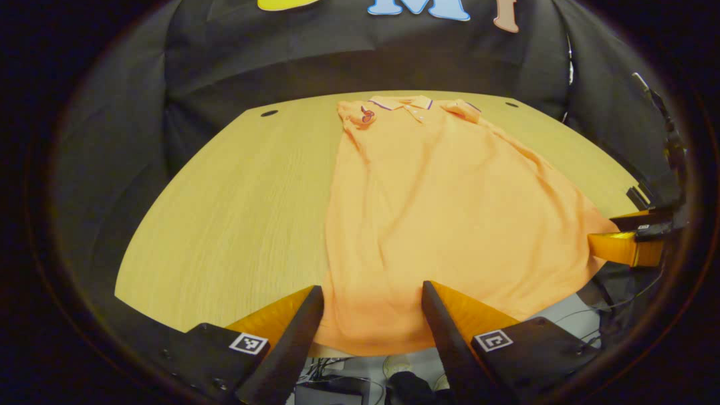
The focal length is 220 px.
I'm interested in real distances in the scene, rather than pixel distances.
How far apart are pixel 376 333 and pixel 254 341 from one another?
0.102 m

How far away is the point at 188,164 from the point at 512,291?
64.4 centimetres

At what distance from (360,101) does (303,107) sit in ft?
0.638

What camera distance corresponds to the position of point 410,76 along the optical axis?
0.676 m

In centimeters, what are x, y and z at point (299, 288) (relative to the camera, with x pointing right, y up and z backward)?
(-5.5, -8.8, -17.5)

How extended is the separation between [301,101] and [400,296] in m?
0.754

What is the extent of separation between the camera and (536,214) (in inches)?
7.84

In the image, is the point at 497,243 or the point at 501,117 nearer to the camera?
the point at 497,243

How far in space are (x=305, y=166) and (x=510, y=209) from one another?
0.301m

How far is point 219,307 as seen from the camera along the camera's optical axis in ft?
0.504

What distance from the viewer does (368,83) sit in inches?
27.43

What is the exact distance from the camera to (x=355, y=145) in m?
0.357

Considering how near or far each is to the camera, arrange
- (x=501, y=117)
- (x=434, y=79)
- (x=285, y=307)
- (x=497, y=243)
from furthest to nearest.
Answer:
(x=434, y=79), (x=501, y=117), (x=497, y=243), (x=285, y=307)

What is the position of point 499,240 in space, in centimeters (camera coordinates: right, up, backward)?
(14.5, -4.7, -18.7)

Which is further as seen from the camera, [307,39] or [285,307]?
[307,39]

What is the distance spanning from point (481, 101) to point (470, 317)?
809 millimetres

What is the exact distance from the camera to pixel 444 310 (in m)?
0.106

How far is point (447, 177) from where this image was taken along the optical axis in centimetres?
26.7

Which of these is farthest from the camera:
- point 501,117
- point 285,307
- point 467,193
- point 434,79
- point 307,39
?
point 434,79

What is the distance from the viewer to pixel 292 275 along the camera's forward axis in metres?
0.186

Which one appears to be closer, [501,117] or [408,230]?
[408,230]

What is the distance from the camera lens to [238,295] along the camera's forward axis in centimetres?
16.7

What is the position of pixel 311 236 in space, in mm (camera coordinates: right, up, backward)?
(-51, -42, -220)
